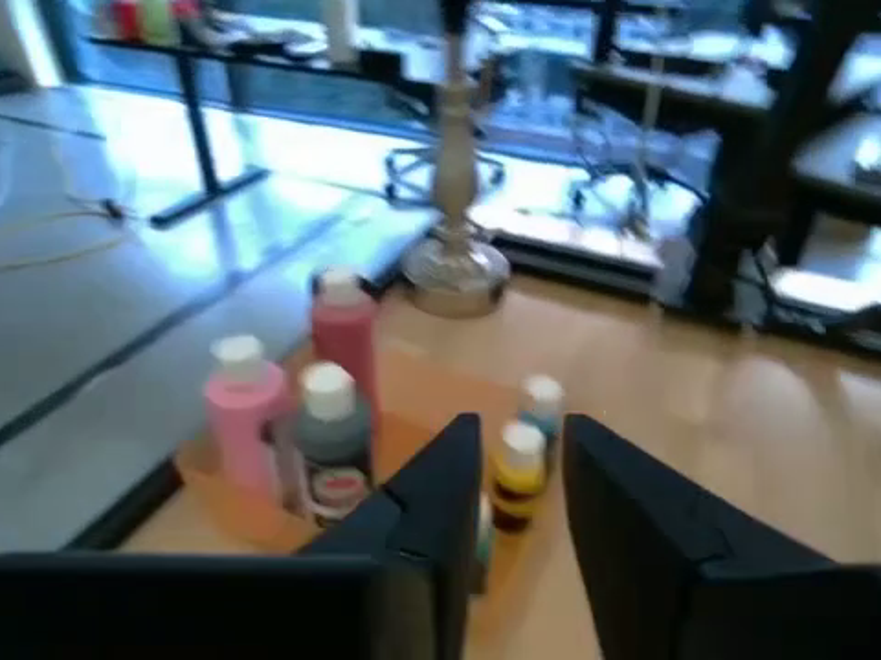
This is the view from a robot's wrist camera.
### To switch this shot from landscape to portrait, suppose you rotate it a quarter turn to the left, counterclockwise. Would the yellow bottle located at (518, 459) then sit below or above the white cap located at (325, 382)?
above

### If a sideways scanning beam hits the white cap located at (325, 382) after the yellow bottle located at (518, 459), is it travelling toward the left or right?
left

